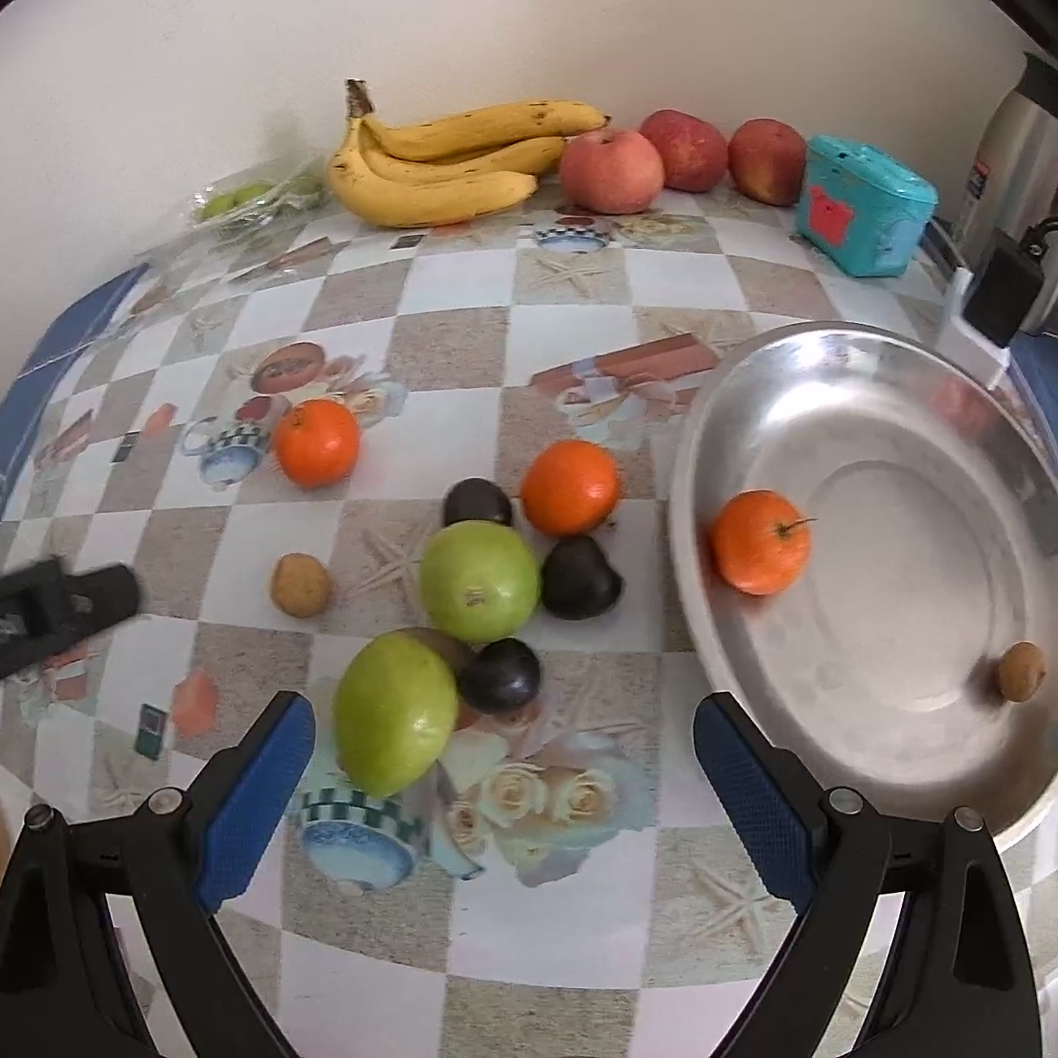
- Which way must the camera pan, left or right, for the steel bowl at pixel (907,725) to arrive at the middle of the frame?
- Right
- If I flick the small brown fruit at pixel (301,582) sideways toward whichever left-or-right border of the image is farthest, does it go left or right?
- Right
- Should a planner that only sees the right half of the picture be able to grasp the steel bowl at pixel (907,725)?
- Yes
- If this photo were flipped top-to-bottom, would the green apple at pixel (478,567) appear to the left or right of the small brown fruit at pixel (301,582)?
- Right
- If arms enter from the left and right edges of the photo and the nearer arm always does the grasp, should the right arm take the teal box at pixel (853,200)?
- Yes
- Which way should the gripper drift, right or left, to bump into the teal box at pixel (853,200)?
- Right
